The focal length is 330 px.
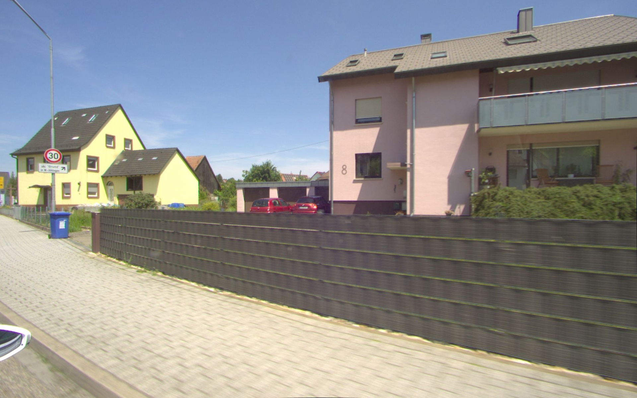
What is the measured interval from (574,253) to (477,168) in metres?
12.6

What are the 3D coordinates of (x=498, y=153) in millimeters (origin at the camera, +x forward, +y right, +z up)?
(14858, 8178, 2274)

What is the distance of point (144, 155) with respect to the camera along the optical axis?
123ft

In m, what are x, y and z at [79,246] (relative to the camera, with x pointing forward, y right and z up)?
(10.65, -7.83, -1.31)

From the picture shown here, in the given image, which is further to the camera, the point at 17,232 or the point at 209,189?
the point at 209,189

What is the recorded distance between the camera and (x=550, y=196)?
11430 millimetres

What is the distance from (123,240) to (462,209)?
12906 millimetres

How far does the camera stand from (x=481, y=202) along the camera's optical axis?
41.2 ft

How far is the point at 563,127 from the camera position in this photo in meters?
13.0

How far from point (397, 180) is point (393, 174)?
38 cm

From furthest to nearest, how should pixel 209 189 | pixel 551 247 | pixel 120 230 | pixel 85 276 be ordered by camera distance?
pixel 209 189
pixel 120 230
pixel 85 276
pixel 551 247

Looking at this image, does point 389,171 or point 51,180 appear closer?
point 389,171

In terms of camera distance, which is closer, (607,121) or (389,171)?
(607,121)

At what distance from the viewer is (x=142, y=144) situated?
1637 inches

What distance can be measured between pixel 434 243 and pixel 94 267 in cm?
745

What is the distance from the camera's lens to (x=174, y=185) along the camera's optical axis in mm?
36407

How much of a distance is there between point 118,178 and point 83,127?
730 cm

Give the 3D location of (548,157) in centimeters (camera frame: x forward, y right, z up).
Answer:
(1465, 1033, 207)

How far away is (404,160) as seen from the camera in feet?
55.1

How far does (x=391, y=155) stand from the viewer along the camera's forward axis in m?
17.0

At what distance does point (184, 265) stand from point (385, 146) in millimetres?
13211

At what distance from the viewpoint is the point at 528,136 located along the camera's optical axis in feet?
47.5

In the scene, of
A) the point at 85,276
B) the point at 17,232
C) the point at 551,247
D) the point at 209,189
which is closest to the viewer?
the point at 551,247
